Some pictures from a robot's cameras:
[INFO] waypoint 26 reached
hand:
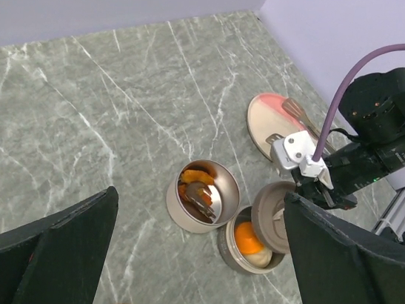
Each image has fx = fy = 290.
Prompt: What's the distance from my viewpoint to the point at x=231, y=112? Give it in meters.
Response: 0.668

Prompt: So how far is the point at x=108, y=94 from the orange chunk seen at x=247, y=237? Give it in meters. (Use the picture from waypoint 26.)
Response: 0.365

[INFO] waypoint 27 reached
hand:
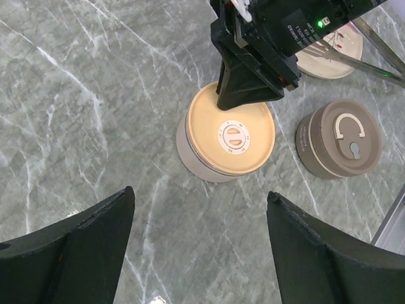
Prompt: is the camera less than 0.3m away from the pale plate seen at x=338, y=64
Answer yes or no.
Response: No.

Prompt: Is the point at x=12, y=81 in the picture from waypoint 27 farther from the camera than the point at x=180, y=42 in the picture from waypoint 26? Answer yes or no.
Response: No.

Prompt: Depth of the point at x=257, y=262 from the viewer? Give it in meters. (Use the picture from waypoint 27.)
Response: 0.391

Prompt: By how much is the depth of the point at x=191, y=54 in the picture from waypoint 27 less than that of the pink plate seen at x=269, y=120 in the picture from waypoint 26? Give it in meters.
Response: 0.260

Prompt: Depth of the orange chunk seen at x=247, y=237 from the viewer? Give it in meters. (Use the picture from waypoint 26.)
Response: 0.475

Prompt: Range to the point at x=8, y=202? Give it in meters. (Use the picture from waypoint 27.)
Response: 0.319

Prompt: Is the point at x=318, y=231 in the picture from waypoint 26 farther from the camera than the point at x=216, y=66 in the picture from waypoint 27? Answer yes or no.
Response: No.

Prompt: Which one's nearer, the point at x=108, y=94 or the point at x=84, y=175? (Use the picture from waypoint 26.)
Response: point at x=84, y=175

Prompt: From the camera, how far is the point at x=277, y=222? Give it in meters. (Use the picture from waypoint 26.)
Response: 0.449

